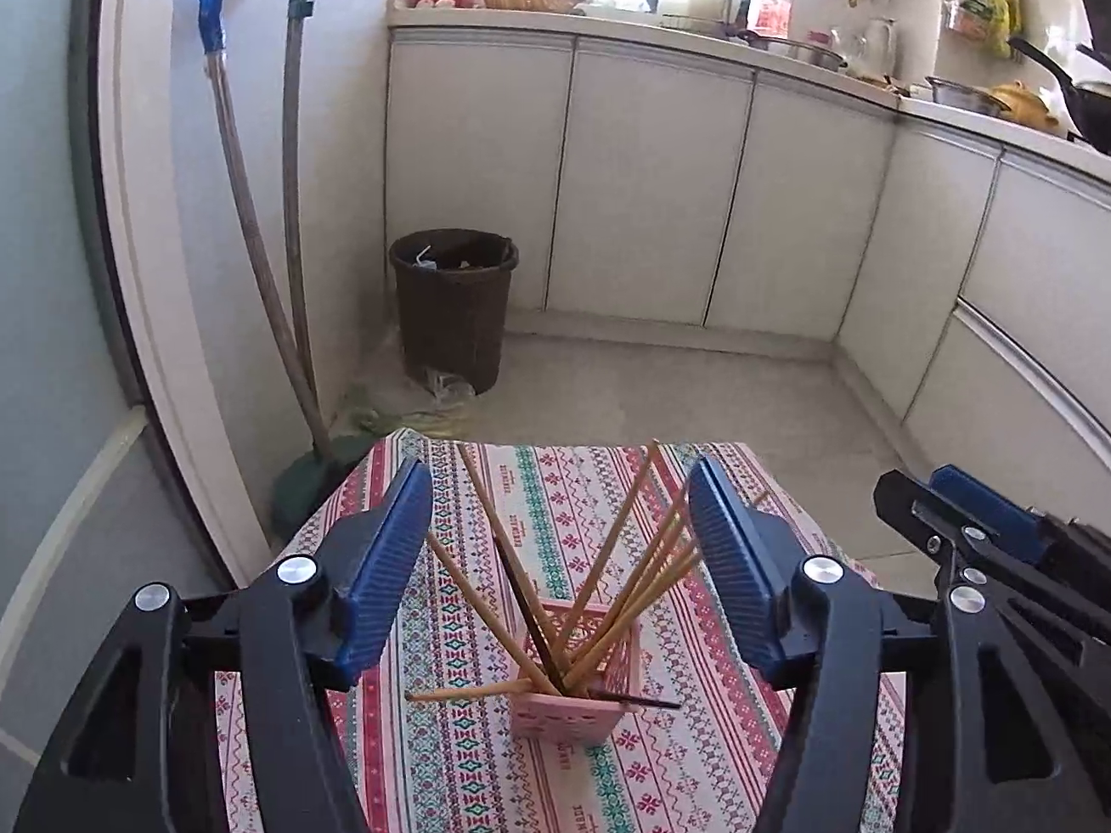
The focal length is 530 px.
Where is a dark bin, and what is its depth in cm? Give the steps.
Location: (453, 307)
Opposite edges: (397, 297), (504, 316)
Apparent span = √((504 - 397)² + (316 - 297)²) = 109 px
Physical span ≈ 21.7 cm
Depth = focal length × physical span / apparent span = 530 × 21.7 / 109 = 105.5 cm
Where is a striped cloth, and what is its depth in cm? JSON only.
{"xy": [702, 763], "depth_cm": 28.2}
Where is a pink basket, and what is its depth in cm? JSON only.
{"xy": [543, 717], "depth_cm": 27.0}
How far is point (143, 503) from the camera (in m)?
0.277
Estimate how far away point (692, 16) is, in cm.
129.4
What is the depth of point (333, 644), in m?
0.068
